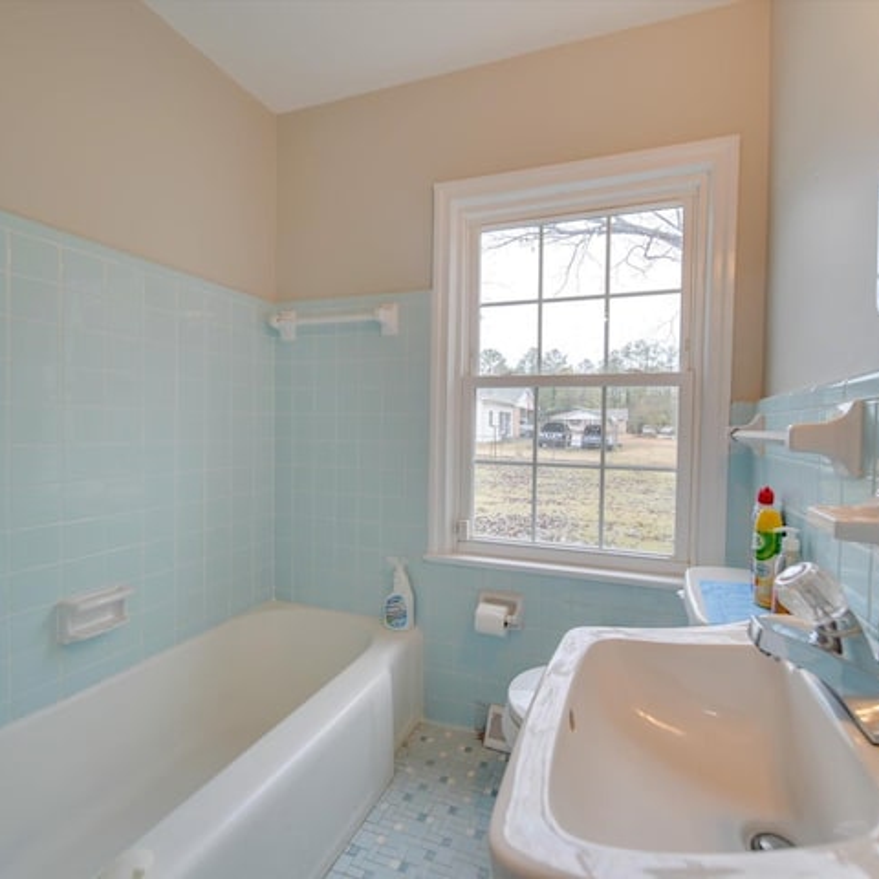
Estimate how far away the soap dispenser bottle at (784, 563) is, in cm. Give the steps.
Edges: (793, 527), (779, 613)
Actual span: about 19.2 cm
Span in pixels = sqrt((793 - 779)^2 + (613 - 527)^2) = 87 px
Focal length: about 460 px
Distance from the camera = focal length * actual span / span in pixels = 460 * 19.2 / 87 = 101.5 cm
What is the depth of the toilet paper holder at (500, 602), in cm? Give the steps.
Edges: (478, 603), (521, 603)
Actual span: about 15.5 cm
Span in pixels = 521 - 478 = 43 px
Distance from the camera = focal length * actual span / span in pixels = 460 * 15.5 / 43 = 165.8 cm
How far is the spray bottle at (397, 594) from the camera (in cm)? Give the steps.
Edges: (398, 559), (398, 630)
Actual span: about 27.0 cm
Span in pixels = 630 - 559 = 71 px
Distance from the camera = focal length * actual span / span in pixels = 460 * 27.0 / 71 = 174.9 cm
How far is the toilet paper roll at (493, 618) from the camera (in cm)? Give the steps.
Edges: (474, 618), (509, 618)
Actual span: about 12.0 cm
Span in pixels = 509 - 474 = 35 px
Distance from the camera = focal length * actual span / span in pixels = 460 * 12.0 / 35 = 157.7 cm
